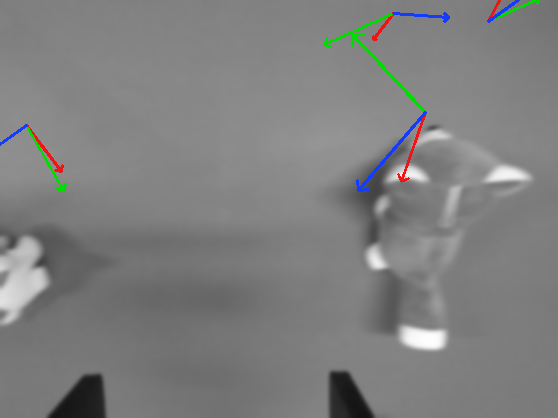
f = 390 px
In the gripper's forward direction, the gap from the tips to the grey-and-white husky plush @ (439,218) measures 26.7 cm.
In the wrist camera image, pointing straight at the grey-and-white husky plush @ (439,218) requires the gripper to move up.
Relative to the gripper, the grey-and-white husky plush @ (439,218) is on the right.
